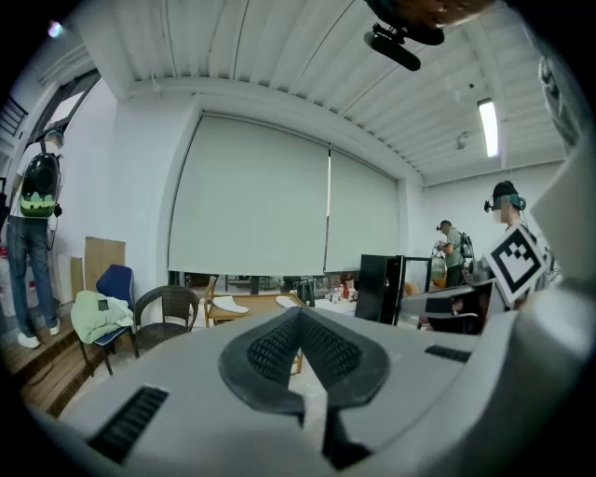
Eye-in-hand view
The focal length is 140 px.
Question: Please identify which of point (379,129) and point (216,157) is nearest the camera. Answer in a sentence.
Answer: Point (216,157) is closest.

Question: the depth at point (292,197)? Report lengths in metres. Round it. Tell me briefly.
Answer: 1.6 m or so.

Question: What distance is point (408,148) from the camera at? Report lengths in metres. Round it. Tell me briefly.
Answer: 1.9 m.

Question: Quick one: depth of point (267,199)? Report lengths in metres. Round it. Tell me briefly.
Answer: Estimated at 1.5 m.

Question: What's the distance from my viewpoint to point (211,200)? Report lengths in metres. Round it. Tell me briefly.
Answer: 1.3 m.

